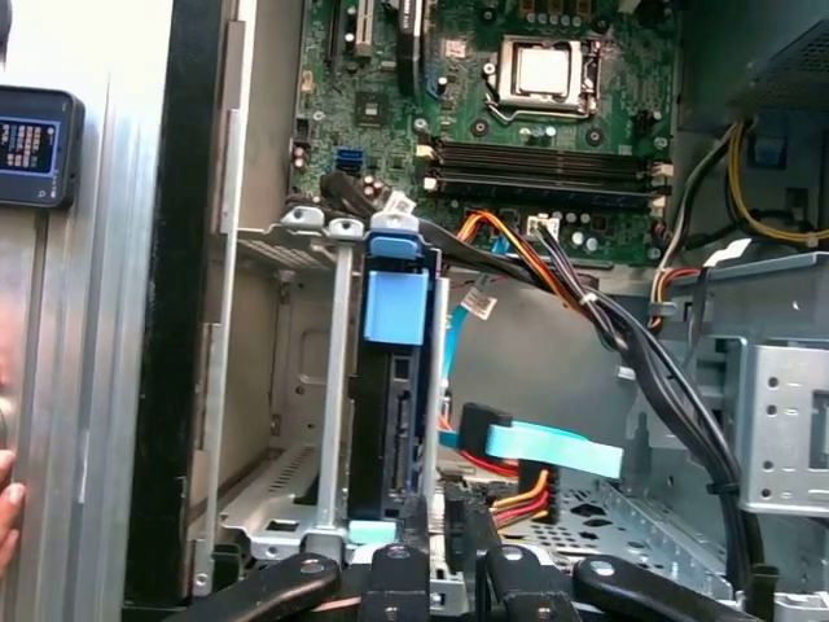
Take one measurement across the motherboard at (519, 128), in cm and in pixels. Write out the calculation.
Real size ≈ 24.2 cm
Edges: (296, 120), (672, 134)
Size in pixels = √((672 − 296)² + (134 − 120)²) = 376 px
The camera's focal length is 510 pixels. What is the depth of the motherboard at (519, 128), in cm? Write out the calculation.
Distance from the camera = focal length × real size ÷ size in pixels = 510 × 24.2 ÷ 376 = 32.8 cm
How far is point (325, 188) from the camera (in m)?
0.295
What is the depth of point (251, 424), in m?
0.287
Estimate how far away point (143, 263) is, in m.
0.346
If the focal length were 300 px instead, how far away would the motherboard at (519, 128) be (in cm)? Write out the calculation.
Distance from the camera = focal length × real size ÷ size in pixels = 300 × 24.2 ÷ 376 = 19.3 cm
